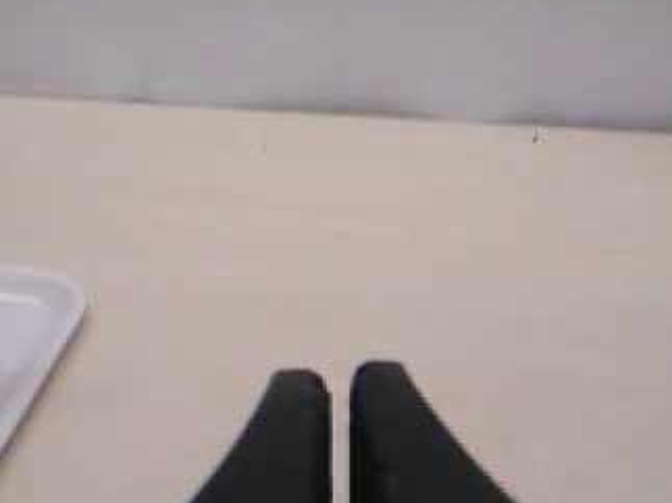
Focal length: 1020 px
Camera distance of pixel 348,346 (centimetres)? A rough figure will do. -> approximately 46 centimetres
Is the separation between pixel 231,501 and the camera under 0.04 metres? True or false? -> false
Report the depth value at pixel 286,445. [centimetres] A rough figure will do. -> approximately 10 centimetres
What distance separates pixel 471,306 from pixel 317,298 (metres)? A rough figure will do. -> approximately 0.07 metres
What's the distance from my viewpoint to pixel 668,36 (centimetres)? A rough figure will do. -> approximately 63 centimetres
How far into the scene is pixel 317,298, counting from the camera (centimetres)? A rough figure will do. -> approximately 49 centimetres
